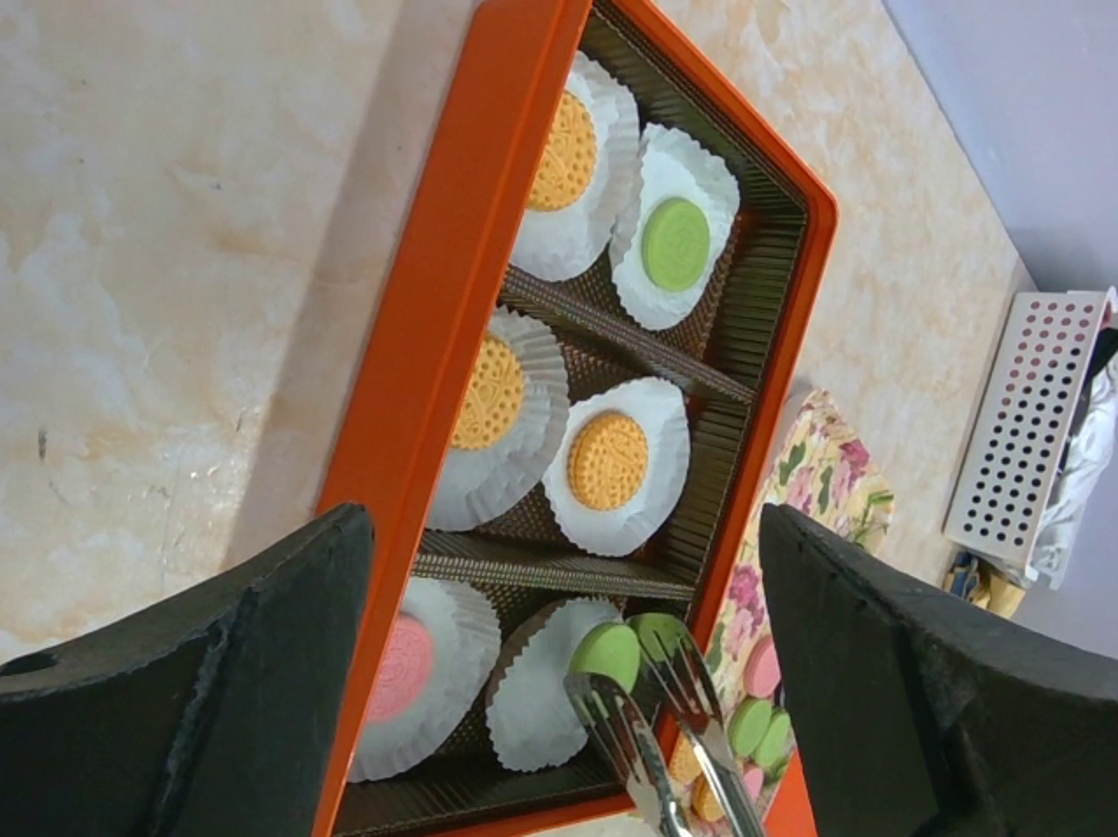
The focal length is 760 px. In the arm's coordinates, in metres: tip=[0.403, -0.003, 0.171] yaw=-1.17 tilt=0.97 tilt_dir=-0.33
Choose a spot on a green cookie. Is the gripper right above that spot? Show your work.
Green cookie: at (607, 654)
Going straight down, the gripper lands at: (251, 410)
Gap right in the picture ≈ 0.148 m
Gap up in the picture ≈ -0.135 m
Picture right, in the arm's axes = (cos(yaw), sin(yaw)) = (cos(-1.17), sin(-1.17)) = (0.390, -0.921)
Picture up, in the arm's axes = (-sin(yaw), cos(yaw)) = (0.921, 0.390)
Move = gap right * picture right + gap up * picture up = 0.148 * (0.390, -0.921) + (-0.135) * (0.921, 0.390) = (-0.067, -0.189) m
New position = tip + move = (0.403, -0.003) + (-0.067, -0.189) = (0.336, -0.192) m
Length of the move = sqrt((-0.067)^2 + (-0.189)^2) = 0.201 m
Lined up (within 0.02 m)? 0.201 >= 0.02, so no
